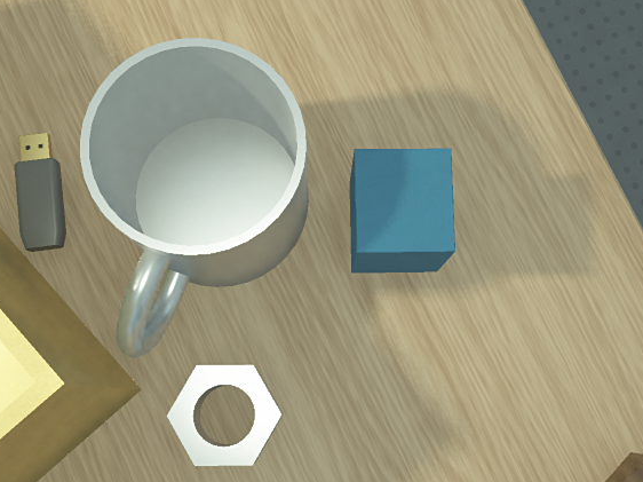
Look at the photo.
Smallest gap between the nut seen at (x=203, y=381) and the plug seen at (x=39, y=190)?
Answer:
8 cm.
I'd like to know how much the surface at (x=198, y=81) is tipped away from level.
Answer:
90 deg.
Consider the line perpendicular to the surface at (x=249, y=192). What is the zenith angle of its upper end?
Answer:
0 deg.
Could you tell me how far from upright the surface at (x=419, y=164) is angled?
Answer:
90 deg.
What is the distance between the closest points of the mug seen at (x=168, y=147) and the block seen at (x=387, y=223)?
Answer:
2 cm.
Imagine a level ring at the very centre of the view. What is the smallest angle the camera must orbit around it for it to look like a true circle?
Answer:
11 deg.
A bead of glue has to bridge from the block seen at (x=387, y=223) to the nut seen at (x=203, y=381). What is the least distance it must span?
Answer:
6 cm.
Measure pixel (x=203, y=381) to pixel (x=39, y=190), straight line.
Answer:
11 cm.
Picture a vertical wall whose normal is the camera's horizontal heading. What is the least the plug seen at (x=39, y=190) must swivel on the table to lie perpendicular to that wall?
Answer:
9 deg.
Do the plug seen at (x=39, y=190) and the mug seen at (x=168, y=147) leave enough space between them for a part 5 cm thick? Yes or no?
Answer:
No.
